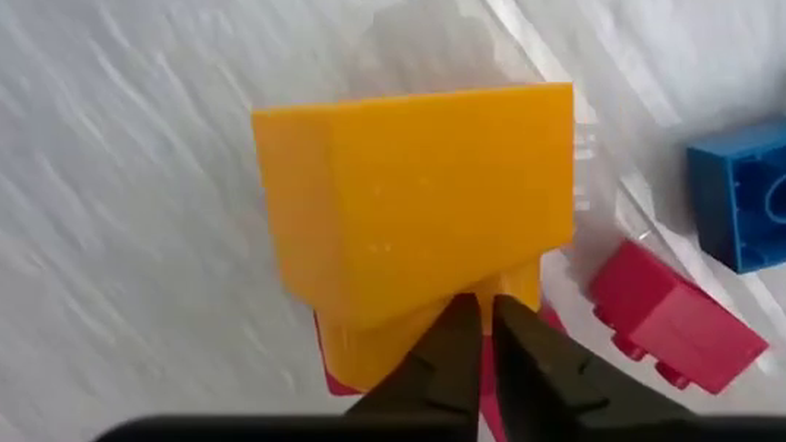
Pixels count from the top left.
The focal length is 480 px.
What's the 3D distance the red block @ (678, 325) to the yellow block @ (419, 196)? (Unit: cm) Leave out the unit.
7.7
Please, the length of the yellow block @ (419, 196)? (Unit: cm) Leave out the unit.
6.8
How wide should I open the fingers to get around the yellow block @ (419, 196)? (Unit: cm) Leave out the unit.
3.9
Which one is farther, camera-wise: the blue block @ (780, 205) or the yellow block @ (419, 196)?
blue block
